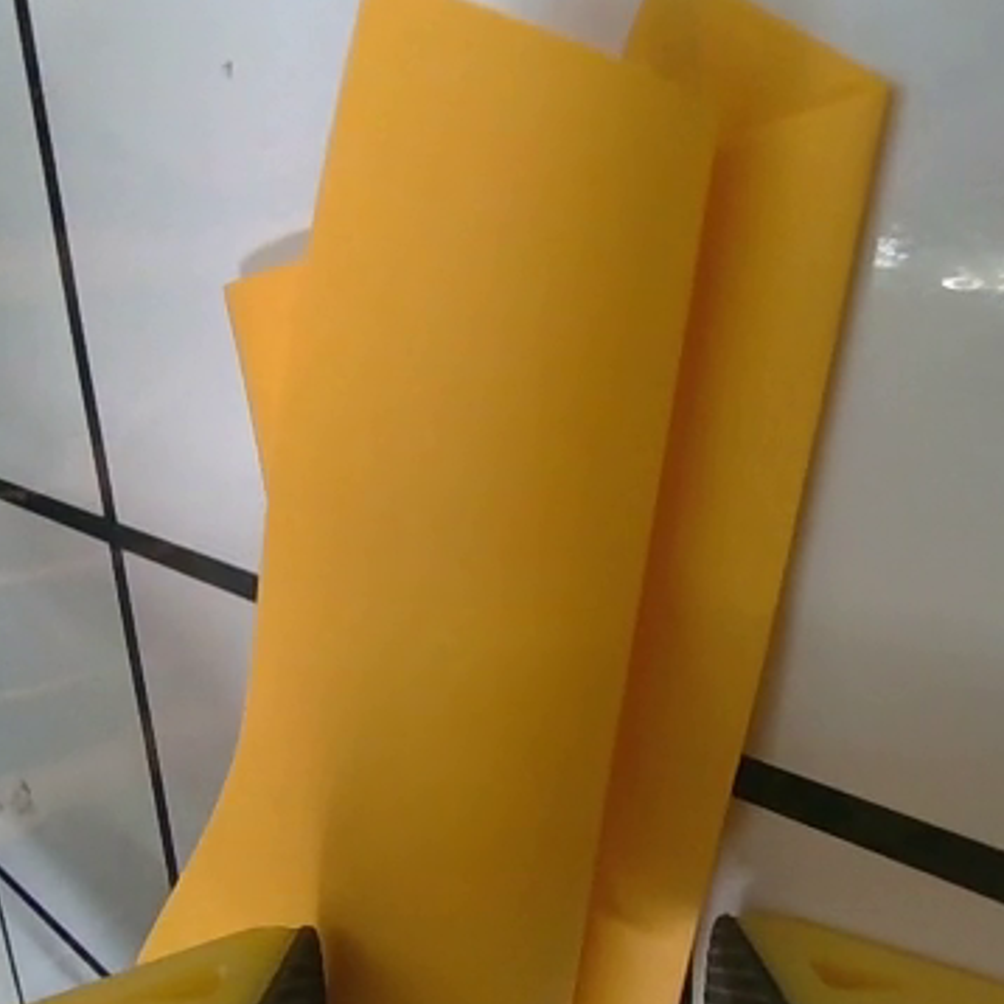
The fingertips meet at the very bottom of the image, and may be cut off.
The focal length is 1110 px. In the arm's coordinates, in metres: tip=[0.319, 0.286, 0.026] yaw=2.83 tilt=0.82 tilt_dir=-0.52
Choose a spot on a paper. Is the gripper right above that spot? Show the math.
Paper: pixel (795, 107)
Going straight down, the gripper lands at: (517, 978)
Gap right in the image ≈ 0.015 m
Gap up in the image ≈ 0.067 m
Image right, in the arm's axes = (cos(yaw), sin(yaw)) = (cos(2.83), sin(2.83)) = (-0.952, 0.307)
Image up, in the arm's axes = (-sin(yaw), cos(yaw)) = (-0.307, -0.952)
Move = gap right * image right + gap up * image up = 0.015 * (-0.952, 0.307) + 0.067 * (-0.307, -0.952) = (-0.035, -0.059) m
Target = tip + move = (0.319, 0.286) + (-0.035, -0.059) = (0.284, 0.227) m
Length of the move = sqrt((-0.035)^2 + (-0.059)^2) = 0.069 m
Lined up (within 0.02 m)? 0.069 >= 0.02, so no
